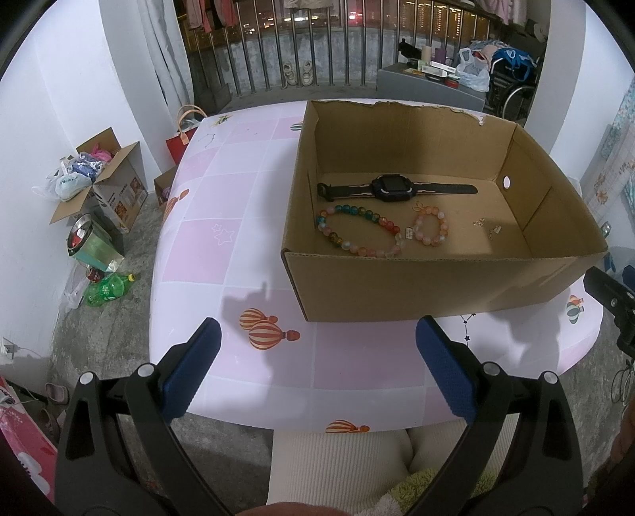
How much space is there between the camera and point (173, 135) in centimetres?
103.7

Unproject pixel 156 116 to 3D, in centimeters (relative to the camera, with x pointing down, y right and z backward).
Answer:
(-69.2, -81.6, -87.4)

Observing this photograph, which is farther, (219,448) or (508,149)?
(219,448)

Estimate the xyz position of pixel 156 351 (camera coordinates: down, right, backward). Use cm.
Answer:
(10.8, -18.1, -21.1)

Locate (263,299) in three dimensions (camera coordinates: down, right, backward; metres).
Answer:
(0.045, -0.055, -0.236)

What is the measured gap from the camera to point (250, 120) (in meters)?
0.47

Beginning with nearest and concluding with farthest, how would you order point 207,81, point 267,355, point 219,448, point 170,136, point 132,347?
point 267,355, point 219,448, point 132,347, point 170,136, point 207,81

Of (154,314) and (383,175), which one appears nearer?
(154,314)

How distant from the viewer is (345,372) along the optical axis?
7.57 inches

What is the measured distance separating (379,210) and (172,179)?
3.778 ft

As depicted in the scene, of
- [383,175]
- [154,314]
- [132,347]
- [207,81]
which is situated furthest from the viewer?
[207,81]

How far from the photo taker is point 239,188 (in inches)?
13.25

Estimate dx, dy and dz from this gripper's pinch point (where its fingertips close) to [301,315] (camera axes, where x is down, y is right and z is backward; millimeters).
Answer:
(23, -16, -94)

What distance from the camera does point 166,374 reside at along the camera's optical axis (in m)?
0.06

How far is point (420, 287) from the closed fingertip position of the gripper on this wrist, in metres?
0.07

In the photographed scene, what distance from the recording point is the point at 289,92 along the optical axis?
177.6cm

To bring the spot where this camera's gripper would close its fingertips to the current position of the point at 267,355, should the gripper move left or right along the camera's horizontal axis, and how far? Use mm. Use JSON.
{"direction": "left", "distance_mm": 46}

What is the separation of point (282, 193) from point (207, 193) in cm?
12.4

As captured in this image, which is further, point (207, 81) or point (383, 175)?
point (207, 81)

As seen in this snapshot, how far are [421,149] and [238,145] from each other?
0.33 m

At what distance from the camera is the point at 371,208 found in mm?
289

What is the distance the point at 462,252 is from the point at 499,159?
0.602 ft

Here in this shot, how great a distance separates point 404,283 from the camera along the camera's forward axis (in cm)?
14.4

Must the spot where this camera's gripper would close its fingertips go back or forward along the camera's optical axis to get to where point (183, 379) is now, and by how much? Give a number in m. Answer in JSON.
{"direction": "back", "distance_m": 0.064}

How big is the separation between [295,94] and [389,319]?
2.09 metres

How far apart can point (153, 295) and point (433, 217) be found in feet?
1.20

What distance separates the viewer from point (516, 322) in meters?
0.20
